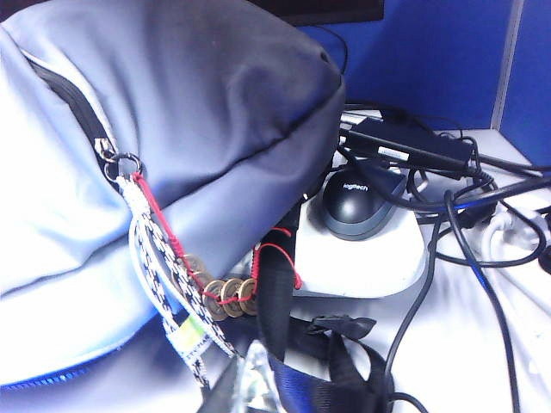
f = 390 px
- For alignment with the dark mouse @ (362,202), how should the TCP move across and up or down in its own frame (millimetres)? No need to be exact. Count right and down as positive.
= 71, 84
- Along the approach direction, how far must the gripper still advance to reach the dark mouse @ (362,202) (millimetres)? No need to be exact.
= 213
